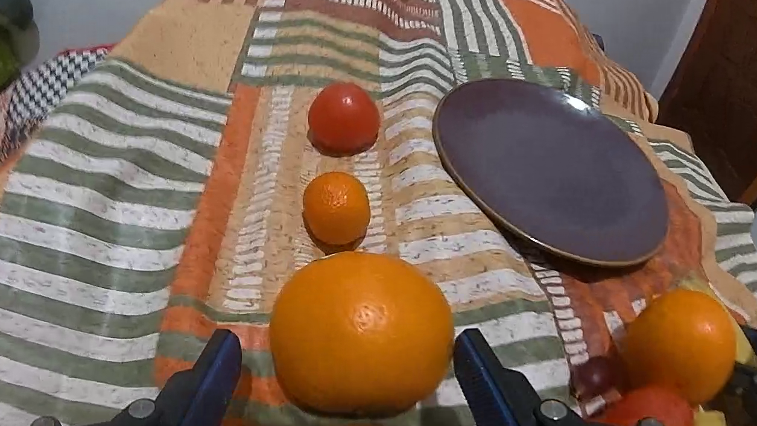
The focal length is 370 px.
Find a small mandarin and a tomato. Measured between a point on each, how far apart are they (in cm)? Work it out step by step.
Small mandarin: pixel (336, 207), depth: about 17.8 cm
Tomato: pixel (344, 117), depth: about 22.7 cm
Gap across the image: about 6.3 cm
Depth gap = 22.7 - 17.8 = 4.9 cm
Distance = sqrt(gap across the image^2 + depth gap^2) = sqrt(6.3^2 + 4.9^2) = 8.0 cm
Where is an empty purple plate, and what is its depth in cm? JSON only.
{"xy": [554, 170], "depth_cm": 23.2}
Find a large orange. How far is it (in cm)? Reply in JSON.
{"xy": [362, 333], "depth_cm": 10.5}
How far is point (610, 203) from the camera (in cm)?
21.3
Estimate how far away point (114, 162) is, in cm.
17.9
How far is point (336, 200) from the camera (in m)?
0.178
